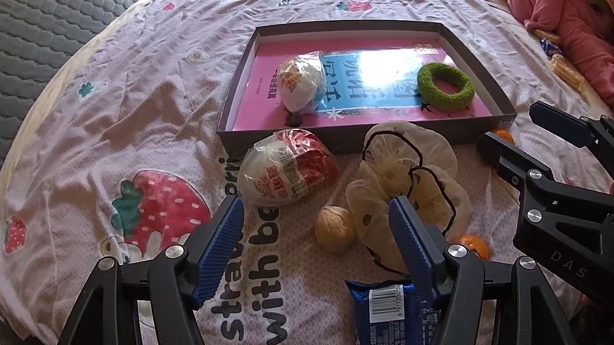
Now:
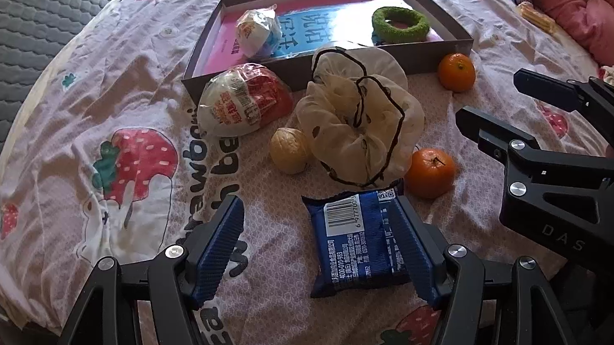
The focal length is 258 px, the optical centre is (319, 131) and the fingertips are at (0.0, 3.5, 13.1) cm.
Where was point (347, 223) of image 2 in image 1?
[390, 311]
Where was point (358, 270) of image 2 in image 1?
out of view
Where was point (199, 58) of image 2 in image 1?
[233, 101]
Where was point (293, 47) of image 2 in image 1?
[335, 100]
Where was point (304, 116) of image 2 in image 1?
[355, 201]
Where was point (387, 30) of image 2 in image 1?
[435, 95]
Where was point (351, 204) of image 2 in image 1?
[395, 295]
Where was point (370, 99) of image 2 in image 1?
[421, 187]
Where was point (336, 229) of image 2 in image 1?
[379, 316]
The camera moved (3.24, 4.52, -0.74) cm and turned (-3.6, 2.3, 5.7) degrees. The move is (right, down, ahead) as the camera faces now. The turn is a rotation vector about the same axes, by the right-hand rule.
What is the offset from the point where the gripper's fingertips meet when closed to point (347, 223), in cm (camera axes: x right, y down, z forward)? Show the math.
In image 1: (390, 311)
Lens distortion: too large to triangulate
Depth ≈ 14.1 cm
Right of the camera ≈ 1.7 cm
Down from the camera ≈ 5.3 cm
Offset = (right, down, depth) − fingertips = (1.7, 5.3, 14.1) − (0.0, 3.5, 13.1) = (1.7, 1.8, 1.0) cm
Is that point where the fingertips would close? no
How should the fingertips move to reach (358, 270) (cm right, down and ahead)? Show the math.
In image 1: out of view, so can't triangulate
Depth ≈ 12.5 cm
Right of the camera ≈ 2.1 cm
Down from the camera ≈ 7.6 cm
Offset = (right, down, depth) − fingertips = (2.1, 7.6, 12.5) − (0.0, 3.5, 13.1) = (2.1, 4.1, -0.6) cm
Is that point where the fingertips would close? no
